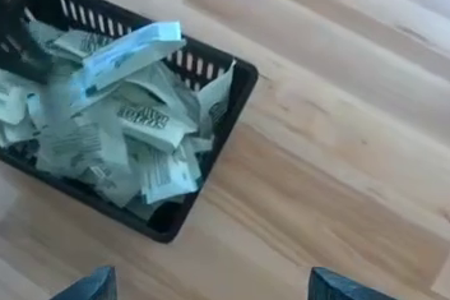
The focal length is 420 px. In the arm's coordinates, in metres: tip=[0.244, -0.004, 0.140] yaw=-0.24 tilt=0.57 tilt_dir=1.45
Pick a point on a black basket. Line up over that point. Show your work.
Black basket: at (207, 164)
Going straight down, the gripper lands at: (218, 291)
Error right in the image ≈ -0.005 m
Error up in the image ≈ 0.069 m
Image right, in the arm's axes = (cos(yaw), sin(yaw)) = (cos(-0.24), sin(-0.24)) = (0.971, -0.238)
Image up, in the arm's axes = (-sin(yaw), cos(yaw)) = (0.238, 0.971)
Move = error right · image right + error up · image up = -0.005 · (0.971, -0.238) + 0.069 · (0.238, 0.971) = (0.012, 0.068) m
Goal = tip + move = (0.244, -0.004) + (0.012, 0.068) = (0.256, 0.064) m
Distance to move = √(0.012² + 0.068²) = 0.069 m
Lined up before moving (within 0.02 m)? 0.069 ≥ 0.02, so no
